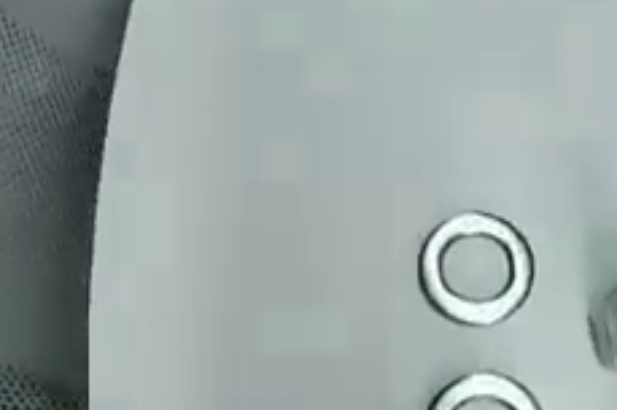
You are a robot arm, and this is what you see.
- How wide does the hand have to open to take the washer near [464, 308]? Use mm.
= 35
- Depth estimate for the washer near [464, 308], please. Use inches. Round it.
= 7
